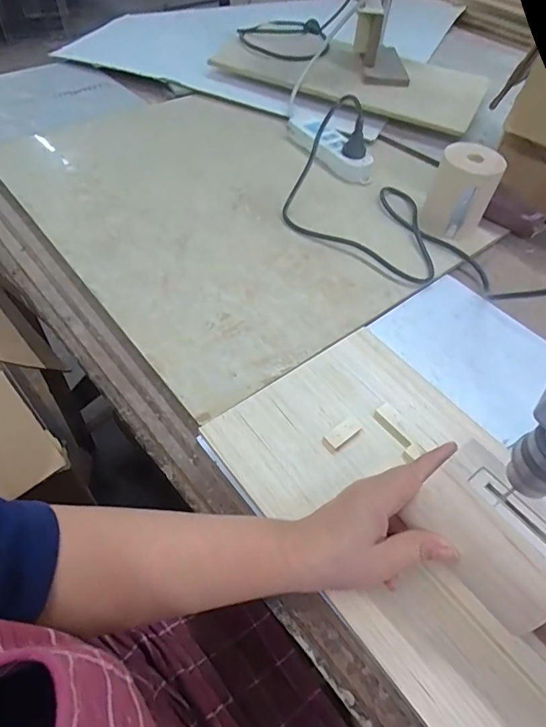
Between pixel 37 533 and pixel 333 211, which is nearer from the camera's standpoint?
pixel 37 533

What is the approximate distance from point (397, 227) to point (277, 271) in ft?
0.643

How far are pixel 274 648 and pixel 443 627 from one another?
0.187 m

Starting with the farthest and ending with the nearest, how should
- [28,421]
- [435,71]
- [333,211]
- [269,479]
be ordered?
[435,71] > [333,211] > [28,421] > [269,479]

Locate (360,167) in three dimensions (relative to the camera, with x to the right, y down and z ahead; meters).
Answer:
(0.135, -0.301, 0.699)

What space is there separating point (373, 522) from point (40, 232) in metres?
0.538

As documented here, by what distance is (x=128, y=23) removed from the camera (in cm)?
95.7

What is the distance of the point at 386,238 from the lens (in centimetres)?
62.0

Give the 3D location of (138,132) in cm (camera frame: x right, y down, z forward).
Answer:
(-22.8, -39.0, 76.8)

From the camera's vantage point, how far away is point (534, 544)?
0.278m

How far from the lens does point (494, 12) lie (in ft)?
3.894

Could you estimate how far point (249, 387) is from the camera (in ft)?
1.529

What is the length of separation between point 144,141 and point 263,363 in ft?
1.693

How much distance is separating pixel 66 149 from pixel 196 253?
13.66 inches

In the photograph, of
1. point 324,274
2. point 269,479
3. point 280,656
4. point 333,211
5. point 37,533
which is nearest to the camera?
point 37,533

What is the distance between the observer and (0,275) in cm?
63.6

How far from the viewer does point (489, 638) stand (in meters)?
0.303

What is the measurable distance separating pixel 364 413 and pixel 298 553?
0.167 m

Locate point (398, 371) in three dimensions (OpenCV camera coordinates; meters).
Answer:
(0.125, 0.008, 0.453)

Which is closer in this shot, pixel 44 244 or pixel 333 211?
pixel 44 244

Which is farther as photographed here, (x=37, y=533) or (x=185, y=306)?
(x=185, y=306)

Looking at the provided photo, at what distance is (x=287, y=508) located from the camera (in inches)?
14.53

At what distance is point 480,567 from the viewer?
0.942 feet
